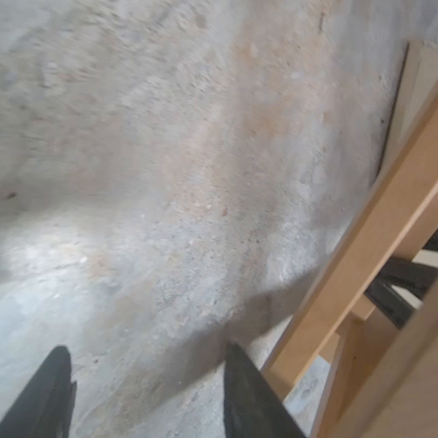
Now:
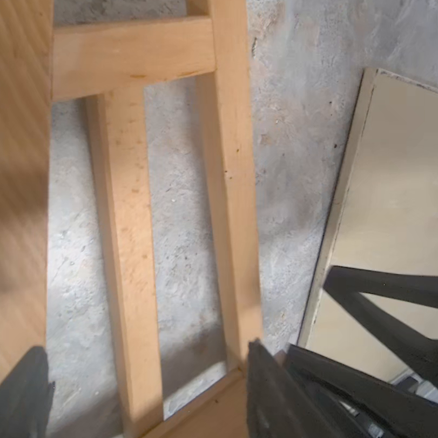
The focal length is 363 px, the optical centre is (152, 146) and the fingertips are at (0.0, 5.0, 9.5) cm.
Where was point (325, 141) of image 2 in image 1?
[374, 117]
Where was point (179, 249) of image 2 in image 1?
[252, 233]
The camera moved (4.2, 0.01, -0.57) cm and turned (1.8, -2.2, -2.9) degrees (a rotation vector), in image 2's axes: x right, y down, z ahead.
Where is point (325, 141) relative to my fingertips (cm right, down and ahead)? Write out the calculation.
Match in image 1: (374, 117)
Lens distortion: small
Without the rotation = (374, 117) rotated by (-1.8, 2.2, 2.9) degrees = (394, 140)
Parallax in x = 394 - 325 = 69 px
Pixels from centre = 394 - 152 = 242 px
Depth = (focal length * move right - pixels from centre * move ahead) / parallax = (363 * 4.2 - 242 * (-0.57)) / 69 = (1524.6 - (-137.94)) / 69 = 1662.54 / 69 = 24.1 cm
Right of the camera = (x - centre x) * depth / focal length = (325 - 152) * 24.1 / 363 = 11.5 cm
Down from the camera = (y - centre y) * depth / focal length = (141 - 146) * 24.1 / 363 = -0.3 cm
Offset = (right, down, depth) - fingertips = (11.5, -0.3, 24.1) - (0.0, 5.0, 9.5) = (11.5, -5.3, 14.6) cm
Would closing now pinch that exact spot? no
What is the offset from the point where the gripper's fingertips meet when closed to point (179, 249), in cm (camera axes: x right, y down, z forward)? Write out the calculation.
Match in image 1: (252, 233)
Lens distortion: small
Without the rotation = (252, 233) rotated by (-1.8, 2.2, 2.9) degrees = (263, 252)
Parallax in x = 263 - 179 = 84 px
Pixels from centre = 263 - 152 = 111 px
Depth = (focal length * move right - pixels from centre * move ahead) / parallax = (363 * 4.2 - 111 * (-0.57)) / 84 = (1524.6 - (-63.27)) / 84 = 1587.87 / 84 = 18.9 cm
Right of the camera ≈ 1.4 cm
Down from the camera ≈ 5.0 cm
Offset = (right, down, depth) - fingertips = (1.4, 5.0, 18.9) - (0.0, 5.0, 9.5) = (1.4, 0.0, 9.4) cm
Would closing now pinch that exact spot? no
